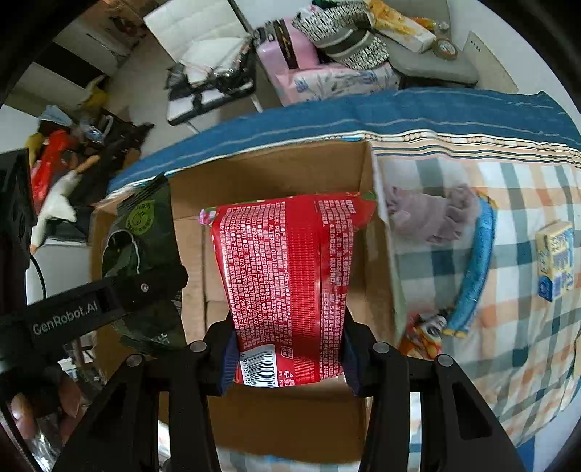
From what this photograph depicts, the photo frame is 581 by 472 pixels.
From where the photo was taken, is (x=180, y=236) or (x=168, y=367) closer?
(x=168, y=367)

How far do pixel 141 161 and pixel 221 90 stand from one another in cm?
53.6

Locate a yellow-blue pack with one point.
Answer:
(557, 261)

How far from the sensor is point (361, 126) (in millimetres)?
244

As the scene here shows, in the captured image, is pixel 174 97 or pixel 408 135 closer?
pixel 408 135

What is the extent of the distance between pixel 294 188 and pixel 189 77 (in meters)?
0.916

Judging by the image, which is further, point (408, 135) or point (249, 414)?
point (408, 135)

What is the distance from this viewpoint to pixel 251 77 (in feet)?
2.130

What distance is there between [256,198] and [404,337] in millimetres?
214

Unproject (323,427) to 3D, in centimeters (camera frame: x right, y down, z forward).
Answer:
(3.2, 17.2, 16.0)

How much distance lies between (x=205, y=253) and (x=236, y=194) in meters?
0.095

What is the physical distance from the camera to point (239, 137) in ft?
0.944

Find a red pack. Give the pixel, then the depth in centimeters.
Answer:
(290, 272), 7.8 centimeters

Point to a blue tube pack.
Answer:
(476, 268)

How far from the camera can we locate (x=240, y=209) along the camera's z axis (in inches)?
3.32

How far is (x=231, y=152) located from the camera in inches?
11.21

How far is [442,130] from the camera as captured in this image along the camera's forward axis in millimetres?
212

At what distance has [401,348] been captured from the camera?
0.180 metres

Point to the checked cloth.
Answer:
(508,326)

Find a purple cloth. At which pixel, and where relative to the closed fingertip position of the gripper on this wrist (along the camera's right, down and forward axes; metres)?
[432,214], offset (0.137, -0.068, 0.055)

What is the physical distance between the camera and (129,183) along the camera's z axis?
338mm

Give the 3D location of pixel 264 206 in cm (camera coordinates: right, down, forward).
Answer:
(-1.0, -1.5, 8.3)

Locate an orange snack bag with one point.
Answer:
[424,334]
